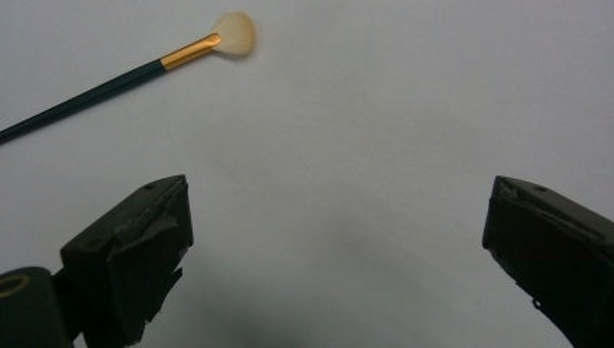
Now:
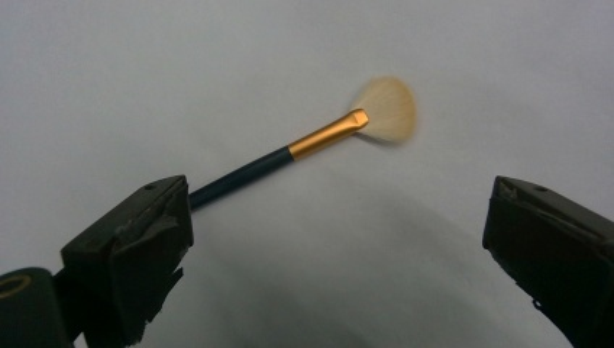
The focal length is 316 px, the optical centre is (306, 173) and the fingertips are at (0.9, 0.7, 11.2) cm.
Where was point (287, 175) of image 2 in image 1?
[161, 83]
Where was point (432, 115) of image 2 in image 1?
[268, 38]
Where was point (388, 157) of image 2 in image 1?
[237, 69]
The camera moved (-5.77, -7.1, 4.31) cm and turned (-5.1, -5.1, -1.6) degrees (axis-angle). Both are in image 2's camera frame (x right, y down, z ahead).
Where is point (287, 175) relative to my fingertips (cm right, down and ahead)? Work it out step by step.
In image 1: (161, 83)
Lens distortion: small
With the camera's turn undone = (161, 83) rotated by (5.1, 5.1, 1.6) degrees = (193, 52)
Parallax in y = 52 − 175 = -123 px
Pixels from centre = 52 − 173 = -121 px
Depth = (focal length × move down − pixels from centre × move ahead) ÷ parallax = (316 × (-7.1) − (-121) × 4.31) ÷ (-123) = (-2243.6 − (-521.51)) ÷ (-123) = -1722.09 ÷ (-123) = 14.0 cm
Right of the camera = (x − centre x) × depth ÷ focal length = (287 − 306) × 14.0 ÷ 316 = -0.8 cm
Down from the camera = (y − centre y) × depth ÷ focal length = (175 − 173) × 14.0 ÷ 316 = 0.1 cm
From the fingertips = (right, down, depth) − fingertips = (-0.8, 0.1, 14.0) − (0.9, 0.7, 11.2) = (-1.7, -0.6, 2.8) cm
Between the fingers? no
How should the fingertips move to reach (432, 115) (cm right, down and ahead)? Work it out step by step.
In image 1: (268, 38)
Lens distortion: small
With the camera's turn undone = (268, 38) rotated by (5.1, 5.1, 1.6) degrees = (300, 4)
Parallax in x = 300 − 432 = -132 px
Pixels from centre = 300 − 306 = -6 px
Depth = (focal length × move right − pixels from centre × move ahead) ÷ parallax = (316 × (-5.77) − (-6) × 4.31) ÷ (-132) = (-1823.32 − (-25.86)) ÷ (-132) = -1797.46 ÷ (-132) = 13.6 cm
Right of the camera = (x − centre x) × depth ÷ focal length = (432 − 306) × 13.6 ÷ 316 = 5.4 cm
Down from the camera = (y − centre y) × depth ÷ focal length = (115 − 173) × 13.6 ÷ 316 = -2.5 cm
From the fingertips = (right, down, depth) − fingertips = (5.4, -2.5, 13.6) − (0.9, 0.7, 11.2) = (4.5, -3.2, 2.4) cm
Between the fingers? no
